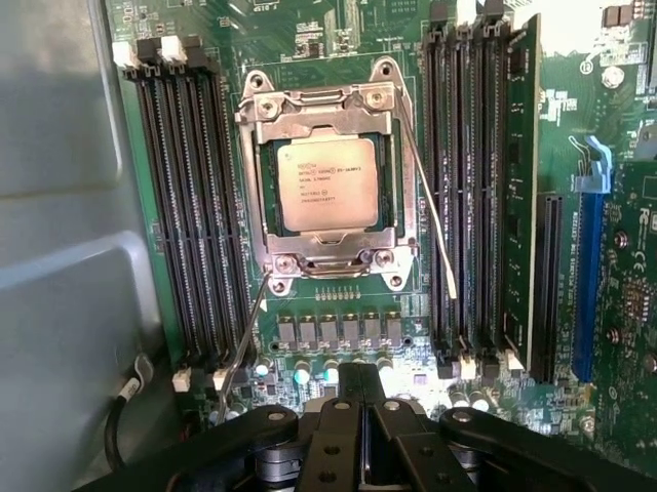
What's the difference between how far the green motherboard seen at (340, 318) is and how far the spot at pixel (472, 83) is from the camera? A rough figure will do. 3 cm.
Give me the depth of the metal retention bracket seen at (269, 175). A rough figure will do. 18 cm.
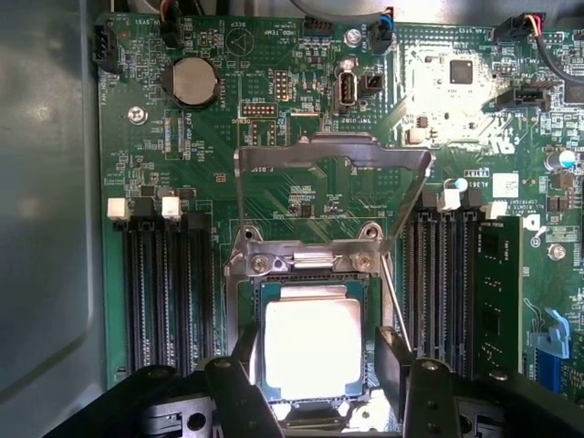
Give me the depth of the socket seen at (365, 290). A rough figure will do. 16 cm.
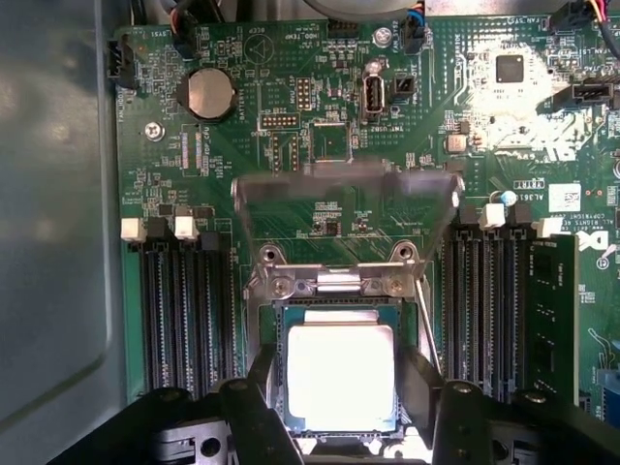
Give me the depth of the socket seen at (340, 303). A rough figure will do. 15 cm.
